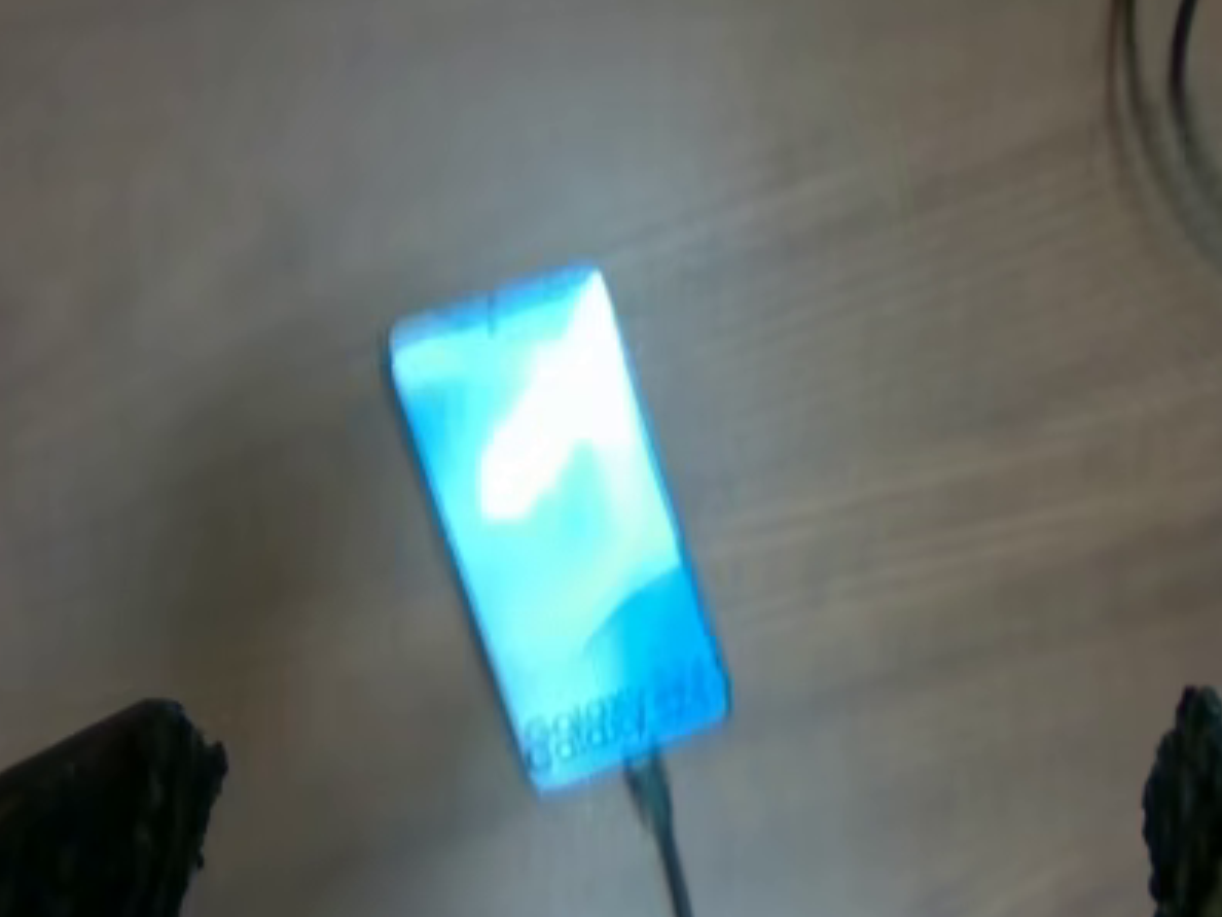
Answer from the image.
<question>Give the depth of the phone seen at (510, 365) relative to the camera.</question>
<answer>33.2 cm</answer>
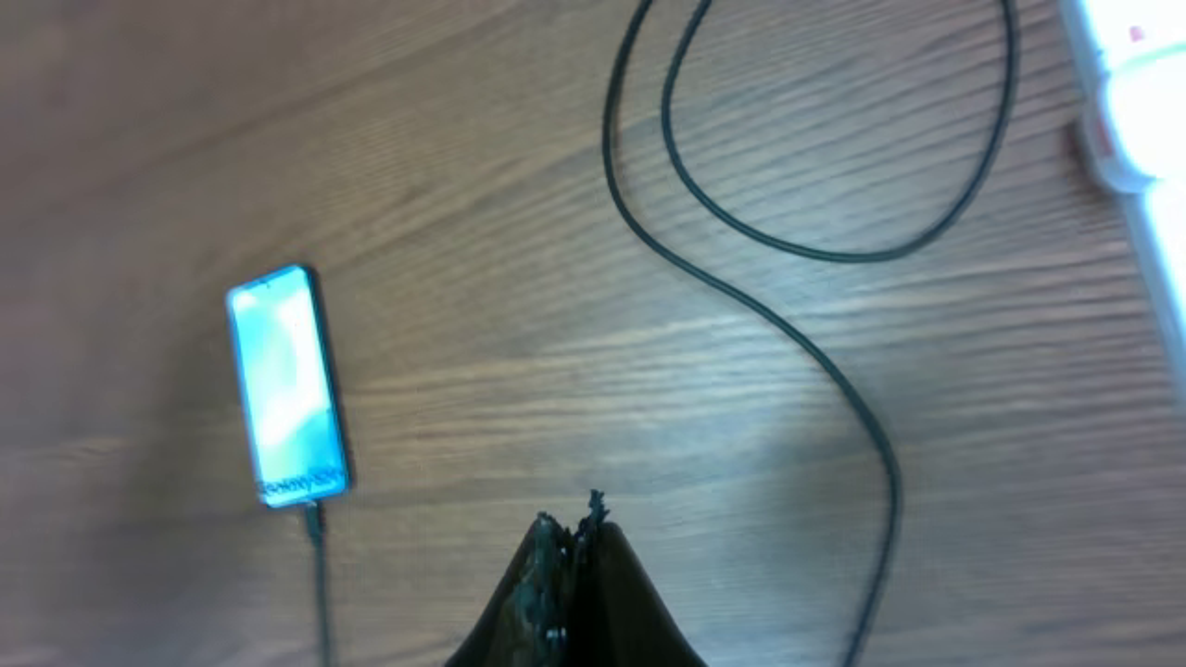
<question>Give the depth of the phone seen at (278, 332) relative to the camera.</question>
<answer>41.5 cm</answer>
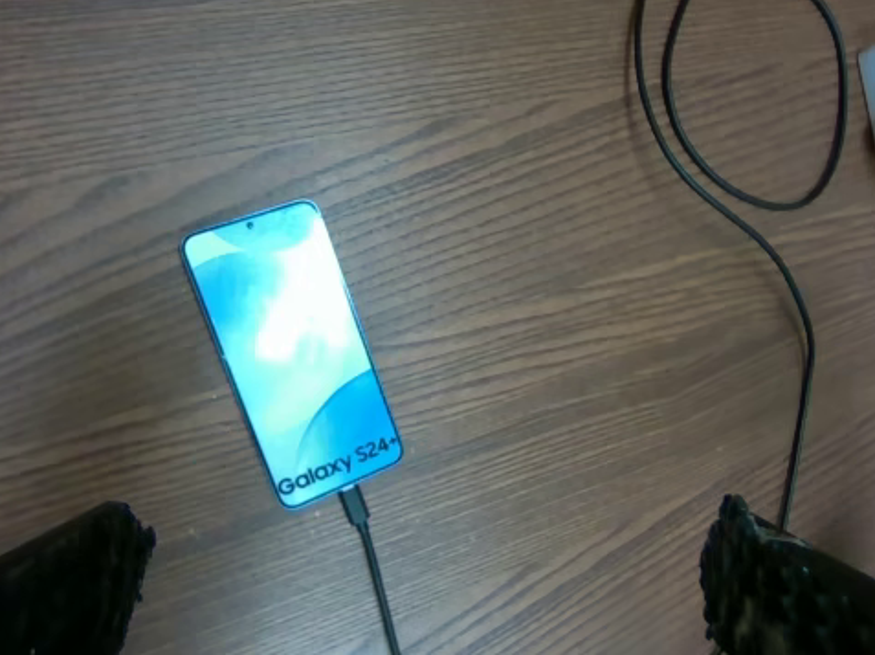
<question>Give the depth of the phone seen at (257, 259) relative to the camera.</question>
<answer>31.7 cm</answer>
